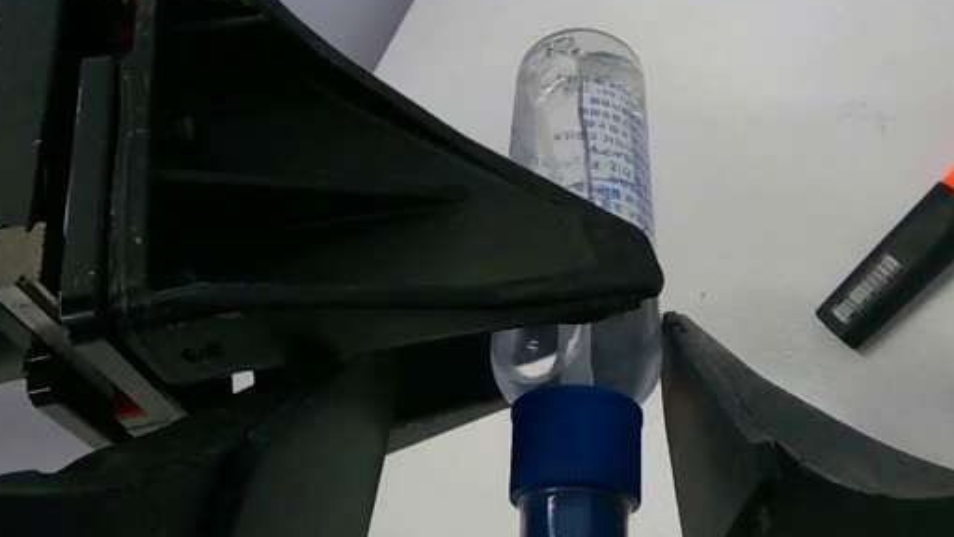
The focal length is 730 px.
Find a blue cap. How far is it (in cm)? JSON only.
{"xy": [574, 450], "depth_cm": 11.1}
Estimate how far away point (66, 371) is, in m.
0.105
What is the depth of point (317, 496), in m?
0.100
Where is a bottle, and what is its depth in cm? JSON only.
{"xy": [584, 151], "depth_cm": 14.8}
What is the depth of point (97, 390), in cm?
11.1
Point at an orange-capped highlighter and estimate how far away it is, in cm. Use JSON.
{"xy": [940, 234], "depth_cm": 28.0}
